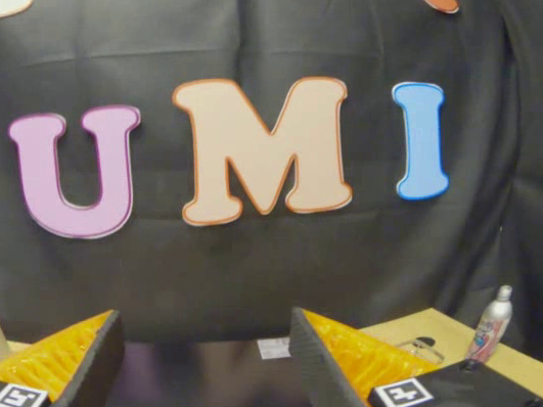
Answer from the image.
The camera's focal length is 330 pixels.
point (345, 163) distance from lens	693 millimeters
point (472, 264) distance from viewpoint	857 millimeters
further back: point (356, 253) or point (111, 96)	Point (356, 253)
